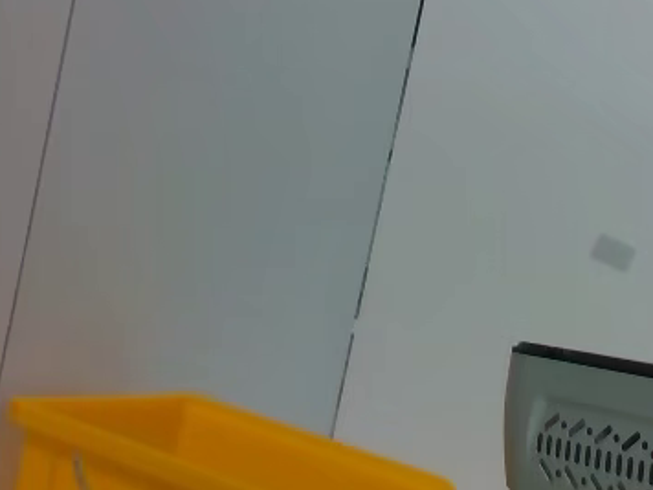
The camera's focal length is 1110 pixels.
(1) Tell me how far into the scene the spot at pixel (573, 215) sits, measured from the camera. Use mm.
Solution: Maybe 883 millimetres.
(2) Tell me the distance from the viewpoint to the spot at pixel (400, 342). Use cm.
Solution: Looks like 93.5 centimetres.
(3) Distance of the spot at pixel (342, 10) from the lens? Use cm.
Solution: Roughly 83.1 centimetres.
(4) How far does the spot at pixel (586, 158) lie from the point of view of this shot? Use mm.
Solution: That's 882 millimetres.
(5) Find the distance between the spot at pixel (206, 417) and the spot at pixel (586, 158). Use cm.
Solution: Straight line: 39.1 centimetres.
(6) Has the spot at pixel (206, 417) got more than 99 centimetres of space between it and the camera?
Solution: no
